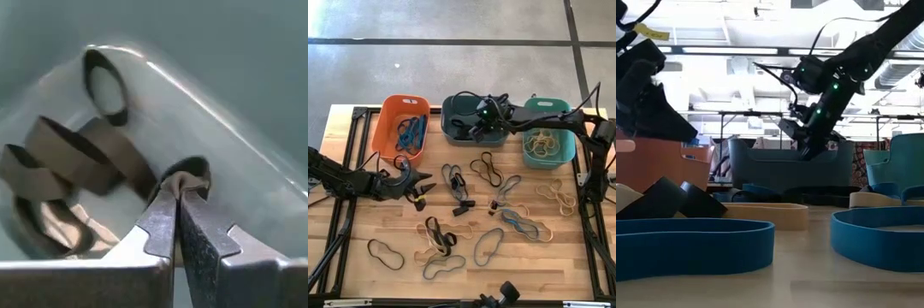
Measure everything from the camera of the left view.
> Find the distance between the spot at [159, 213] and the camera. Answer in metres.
0.081 m
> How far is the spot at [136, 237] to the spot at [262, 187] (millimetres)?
131 mm
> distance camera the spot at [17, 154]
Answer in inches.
6.6 in
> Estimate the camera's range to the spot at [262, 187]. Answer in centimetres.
17.6 cm
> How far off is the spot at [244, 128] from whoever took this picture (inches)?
7.4 in
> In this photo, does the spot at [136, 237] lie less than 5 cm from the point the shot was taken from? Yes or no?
no
